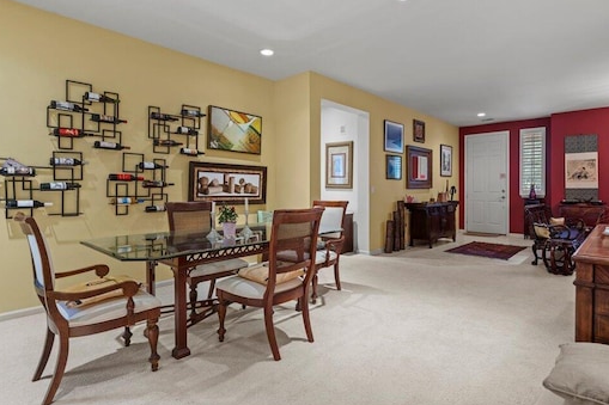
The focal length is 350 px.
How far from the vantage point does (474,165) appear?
824 centimetres

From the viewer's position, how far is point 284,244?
91.7 inches

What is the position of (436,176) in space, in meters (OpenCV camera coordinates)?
(2.97, -0.60, 7.58)

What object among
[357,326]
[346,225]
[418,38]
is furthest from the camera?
[346,225]

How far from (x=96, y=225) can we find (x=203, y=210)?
107 centimetres

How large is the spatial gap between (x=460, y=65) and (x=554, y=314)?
3003mm

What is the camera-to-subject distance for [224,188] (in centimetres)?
445

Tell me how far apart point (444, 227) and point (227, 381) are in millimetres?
5571

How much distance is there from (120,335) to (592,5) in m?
4.64

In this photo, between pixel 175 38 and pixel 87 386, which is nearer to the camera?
pixel 87 386

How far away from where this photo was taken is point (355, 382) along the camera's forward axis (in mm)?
2050

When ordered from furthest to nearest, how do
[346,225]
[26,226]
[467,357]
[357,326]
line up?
[346,225] > [357,326] > [467,357] > [26,226]

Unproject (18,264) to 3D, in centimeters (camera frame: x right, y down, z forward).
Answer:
(-244, 53, 315)

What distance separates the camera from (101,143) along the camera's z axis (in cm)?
341

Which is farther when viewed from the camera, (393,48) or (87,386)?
(393,48)

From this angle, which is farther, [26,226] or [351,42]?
[351,42]

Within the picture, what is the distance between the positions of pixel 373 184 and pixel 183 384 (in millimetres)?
4363

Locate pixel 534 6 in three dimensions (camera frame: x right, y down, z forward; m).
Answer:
(1.95, -1.66, 2.75)

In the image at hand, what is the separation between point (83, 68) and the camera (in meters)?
3.38

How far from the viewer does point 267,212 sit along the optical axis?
4.54m

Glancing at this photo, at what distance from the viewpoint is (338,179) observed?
6.32 meters

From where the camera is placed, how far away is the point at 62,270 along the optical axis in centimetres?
336

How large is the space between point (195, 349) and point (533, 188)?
24.4 ft
